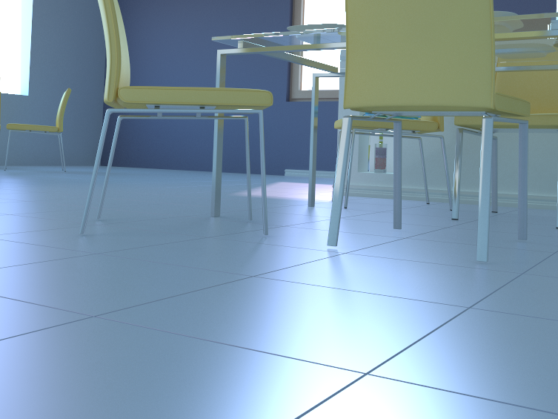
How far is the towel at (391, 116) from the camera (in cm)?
289.4
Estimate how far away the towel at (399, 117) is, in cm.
289.9
